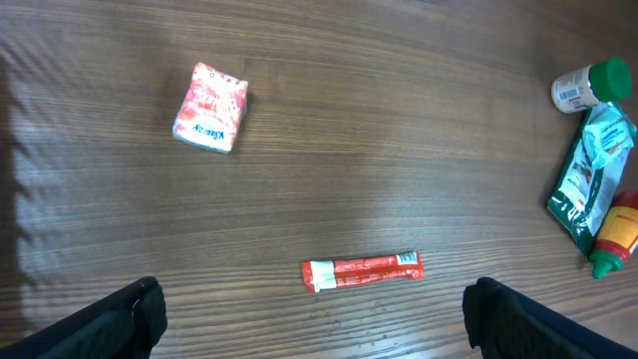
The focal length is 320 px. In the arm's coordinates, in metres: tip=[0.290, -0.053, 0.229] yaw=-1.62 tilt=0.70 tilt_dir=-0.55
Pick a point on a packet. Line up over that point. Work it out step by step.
Packet: pixel (211, 113)
Spot straight below the gripper: (225, 246)
Offset right in the picture ≈ -0.021 m
Offset up in the picture ≈ 0.125 m
Picture right, in the arm's axes = (cos(yaw), sin(yaw)) = (cos(-1.62), sin(-1.62)) = (-0.049, -0.999)
Picture up, in the arm's axes = (-sin(yaw), cos(yaw)) = (0.999, -0.049)
Move = offset right × picture right + offset up × picture up = -0.021 × (-0.049, -0.999) + 0.125 × (0.999, -0.049) = (0.126, 0.015) m
Goal = tip + move = (0.290, -0.053) + (0.126, 0.015) = (0.416, -0.038) m
Length of the move = √(0.126² + 0.015²) = 0.127 m
Lined up to begin with (within 0.02 m)? 0.127 ≥ 0.02, so no
